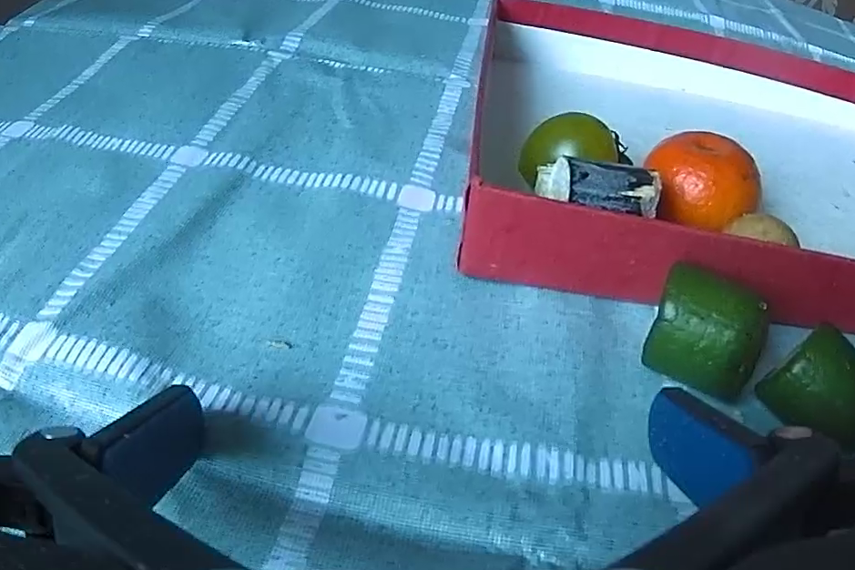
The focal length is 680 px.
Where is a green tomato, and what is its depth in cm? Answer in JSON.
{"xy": [580, 137], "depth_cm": 22.5}
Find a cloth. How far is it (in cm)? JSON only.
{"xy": [200, 170], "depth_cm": 24.3}
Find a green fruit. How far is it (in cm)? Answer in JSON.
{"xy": [822, 388], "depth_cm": 15.5}
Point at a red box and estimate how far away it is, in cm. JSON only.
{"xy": [838, 141], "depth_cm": 32.3}
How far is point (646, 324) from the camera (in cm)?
19.9
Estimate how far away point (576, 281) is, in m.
0.202
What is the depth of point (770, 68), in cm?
33.5
